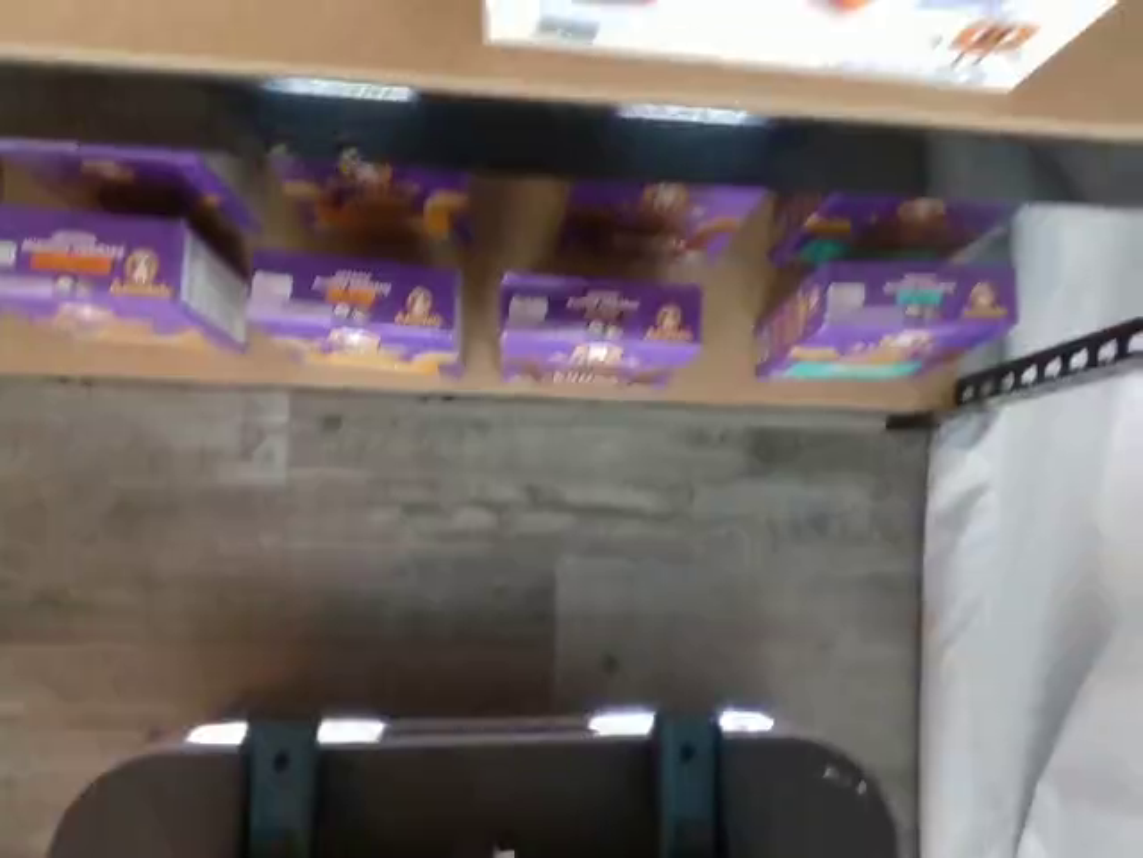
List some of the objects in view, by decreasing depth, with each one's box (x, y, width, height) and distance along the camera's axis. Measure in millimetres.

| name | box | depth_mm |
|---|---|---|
| white sheet | [922, 207, 221, 651] | 983 |
| purple snack box | [772, 193, 242, 72] | 871 |
| purple snack box | [561, 181, 203, 75] | 842 |
| purple snack box | [271, 150, 197, 91] | 825 |
| purple snack box | [0, 139, 259, 92] | 768 |
| purple snack box | [759, 263, 257, 116] | 754 |
| black perforated metal bracket | [955, 316, 188, 93] | 746 |
| purple snack box | [502, 273, 200, 113] | 735 |
| purple snack box | [248, 250, 211, 125] | 721 |
| purple snack box | [0, 206, 246, 141] | 710 |
| black perforated metal bracket | [245, 722, 73, 136] | 619 |

